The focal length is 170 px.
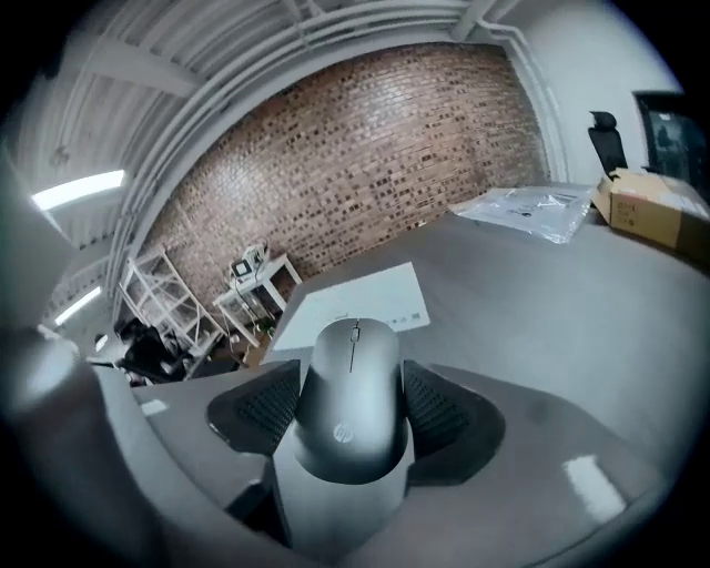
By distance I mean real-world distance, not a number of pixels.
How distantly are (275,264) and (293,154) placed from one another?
1.130 meters

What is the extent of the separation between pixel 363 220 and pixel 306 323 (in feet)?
5.032

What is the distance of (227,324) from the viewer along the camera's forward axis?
2.440 metres

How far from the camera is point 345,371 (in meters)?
0.089

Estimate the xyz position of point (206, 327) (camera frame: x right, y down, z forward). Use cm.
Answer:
(-271.8, 85.9, 244.3)

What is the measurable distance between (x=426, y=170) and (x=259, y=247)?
1.843 m

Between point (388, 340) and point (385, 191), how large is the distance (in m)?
1.762

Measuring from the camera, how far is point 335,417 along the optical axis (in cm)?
6.8

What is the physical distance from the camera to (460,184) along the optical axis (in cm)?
149.0

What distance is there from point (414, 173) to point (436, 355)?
1.822 meters

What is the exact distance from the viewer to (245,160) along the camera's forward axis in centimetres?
136.5

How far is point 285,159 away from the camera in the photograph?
1.395 metres

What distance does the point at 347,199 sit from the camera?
5.235ft

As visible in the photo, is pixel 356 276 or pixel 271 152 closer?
pixel 356 276

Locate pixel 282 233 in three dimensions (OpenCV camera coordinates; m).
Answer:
(-0.801, -0.537, 1.749)

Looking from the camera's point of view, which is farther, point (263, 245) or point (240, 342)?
point (240, 342)

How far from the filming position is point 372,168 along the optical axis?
1.455 meters

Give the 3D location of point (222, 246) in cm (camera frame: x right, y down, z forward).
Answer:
(-169.2, -44.6, 180.5)

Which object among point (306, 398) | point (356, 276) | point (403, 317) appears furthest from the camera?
point (356, 276)

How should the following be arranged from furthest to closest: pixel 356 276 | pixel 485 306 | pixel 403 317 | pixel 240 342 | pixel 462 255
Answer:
pixel 240 342, pixel 356 276, pixel 462 255, pixel 403 317, pixel 485 306

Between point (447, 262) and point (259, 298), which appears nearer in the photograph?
point (447, 262)

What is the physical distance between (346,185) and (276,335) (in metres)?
1.593

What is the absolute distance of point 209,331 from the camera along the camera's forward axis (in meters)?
2.477
